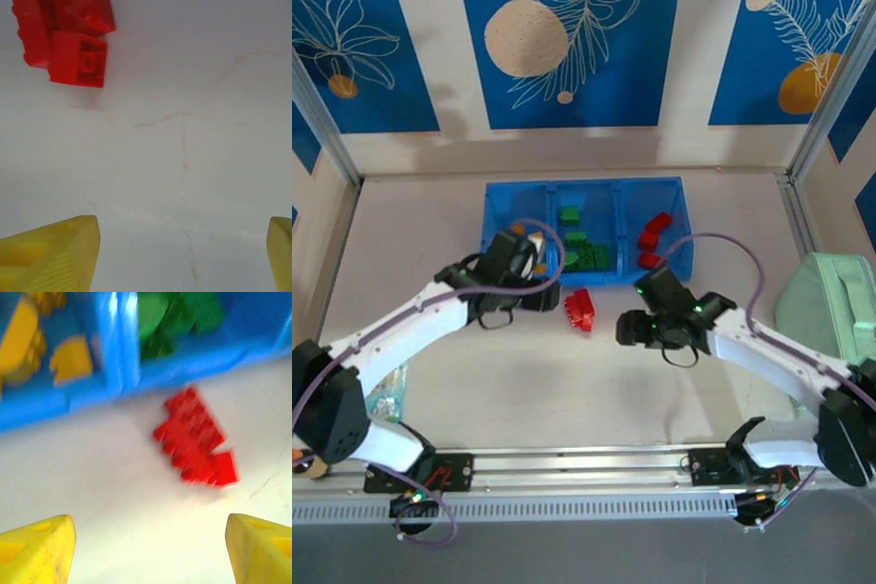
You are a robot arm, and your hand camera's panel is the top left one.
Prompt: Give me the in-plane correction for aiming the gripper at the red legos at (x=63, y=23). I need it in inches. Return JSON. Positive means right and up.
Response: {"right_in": -3.0, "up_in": 2.2}

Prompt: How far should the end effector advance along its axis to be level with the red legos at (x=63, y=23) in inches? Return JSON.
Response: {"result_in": 4.5}

